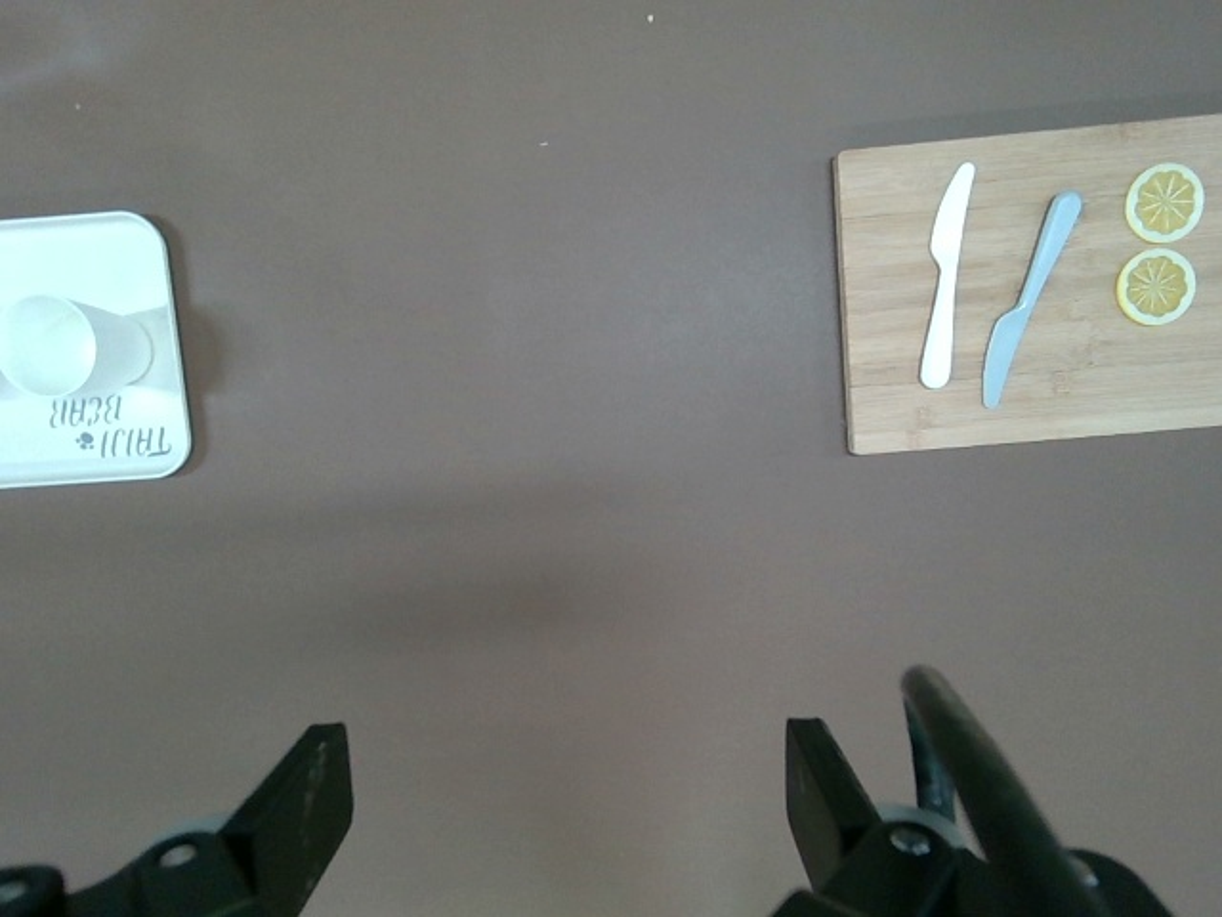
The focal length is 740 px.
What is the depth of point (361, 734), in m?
0.650
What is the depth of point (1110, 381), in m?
0.586
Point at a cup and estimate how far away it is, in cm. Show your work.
Location: (67, 344)
Edge pixels: (76, 302), (76, 392)
Size in pixels = 392 - 302 = 90 px
Actual size ≈ 6.8 cm
Distance = focal length × actual size / size in pixels = 740 × 6.8 / 90 = 55.9 cm
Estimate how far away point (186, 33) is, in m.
0.589
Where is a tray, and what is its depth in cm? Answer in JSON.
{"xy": [136, 449], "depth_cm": 62.6}
